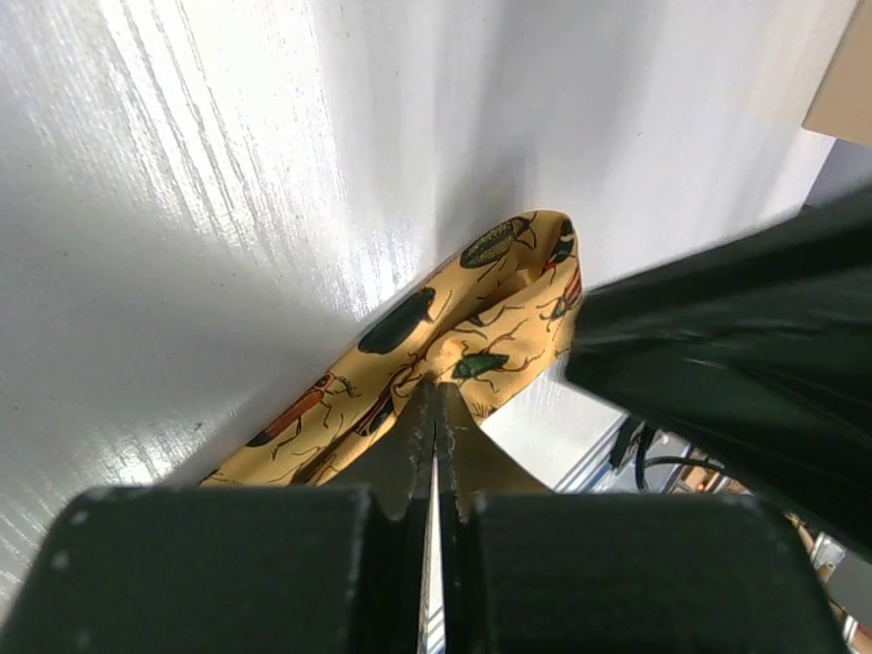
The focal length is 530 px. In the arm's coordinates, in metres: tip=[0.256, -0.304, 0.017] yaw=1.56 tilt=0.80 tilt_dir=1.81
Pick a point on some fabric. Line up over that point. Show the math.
Fabric: at (488, 320)
Going straight down, the gripper lands at: (414, 367)
Error right in the image ≈ 0.014 m
Error up in the image ≈ 0.019 m
Image right, in the arm's axes = (cos(yaw), sin(yaw)) = (cos(1.56), sin(1.56)) = (0.011, 1.000)
Image up, in the arm's axes = (-sin(yaw), cos(yaw)) = (-1.000, 0.011)
Move = error right × image right + error up × image up = 0.014 × (0.011, 1.000) + 0.019 × (-1.000, 0.011) = (-0.019, 0.014) m
New position = tip + move = (0.256, -0.304) + (-0.019, 0.014) = (0.237, -0.290) m
Length of the move = √((-0.019)² + 0.014²) = 0.024 m
Already lined up (within 0.02 m)? 0.024 ≥ 0.02, so no
